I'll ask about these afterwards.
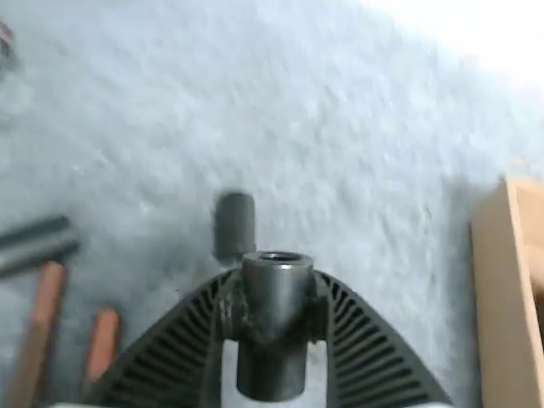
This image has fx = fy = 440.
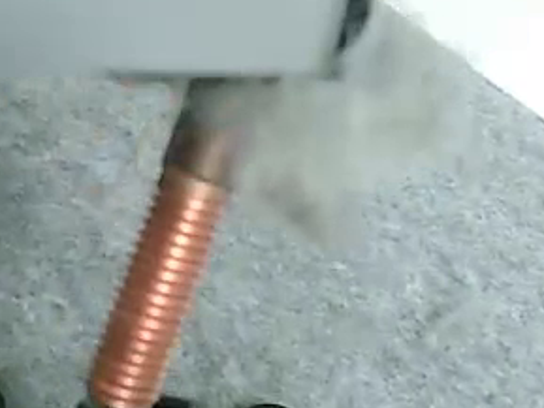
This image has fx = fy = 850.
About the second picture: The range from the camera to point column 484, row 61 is 480 millimetres.
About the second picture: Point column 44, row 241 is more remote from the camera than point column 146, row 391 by 155 millimetres.
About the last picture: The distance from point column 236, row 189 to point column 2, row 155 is 195 millimetres.
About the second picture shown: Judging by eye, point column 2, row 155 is 279 millimetres from the camera.
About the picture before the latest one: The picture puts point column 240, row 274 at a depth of 114 millimetres.
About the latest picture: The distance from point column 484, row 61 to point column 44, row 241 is 300 millimetres.
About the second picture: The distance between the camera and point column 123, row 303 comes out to 105 millimetres.
